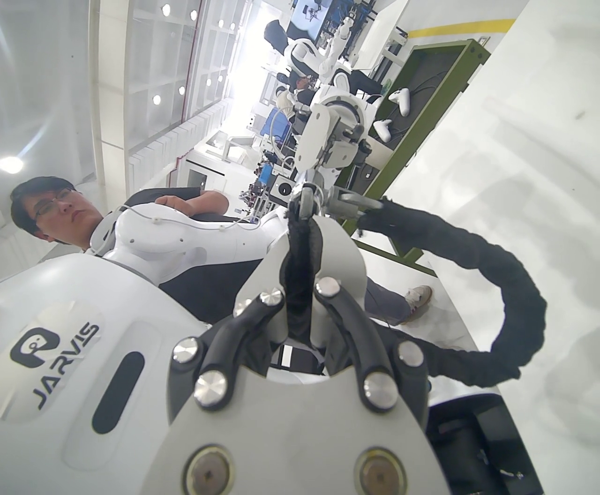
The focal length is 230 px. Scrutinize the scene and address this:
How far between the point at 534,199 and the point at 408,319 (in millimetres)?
1146

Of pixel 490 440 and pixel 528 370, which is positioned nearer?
pixel 528 370

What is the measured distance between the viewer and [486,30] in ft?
4.78

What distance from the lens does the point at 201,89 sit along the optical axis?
5.60 metres

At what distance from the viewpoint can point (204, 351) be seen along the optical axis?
72 mm

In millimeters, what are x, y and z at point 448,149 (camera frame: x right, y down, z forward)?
(309, -185, 449)

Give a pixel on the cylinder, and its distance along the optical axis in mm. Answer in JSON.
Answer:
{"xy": [306, 201], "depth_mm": 121}

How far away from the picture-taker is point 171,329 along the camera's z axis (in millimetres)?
254

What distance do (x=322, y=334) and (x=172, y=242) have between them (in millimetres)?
366

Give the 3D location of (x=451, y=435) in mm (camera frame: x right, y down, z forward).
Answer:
(496, 636, 679)

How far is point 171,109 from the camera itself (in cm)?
529.1

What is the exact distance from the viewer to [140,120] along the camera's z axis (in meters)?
4.54

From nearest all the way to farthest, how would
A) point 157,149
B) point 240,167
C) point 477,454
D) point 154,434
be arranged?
1. point 154,434
2. point 477,454
3. point 157,149
4. point 240,167

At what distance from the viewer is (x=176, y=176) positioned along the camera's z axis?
599.5 cm

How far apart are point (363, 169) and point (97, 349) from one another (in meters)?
0.94

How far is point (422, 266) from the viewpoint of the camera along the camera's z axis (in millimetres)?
926

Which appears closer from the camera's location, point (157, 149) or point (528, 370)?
point (528, 370)

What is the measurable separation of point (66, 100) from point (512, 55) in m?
5.39
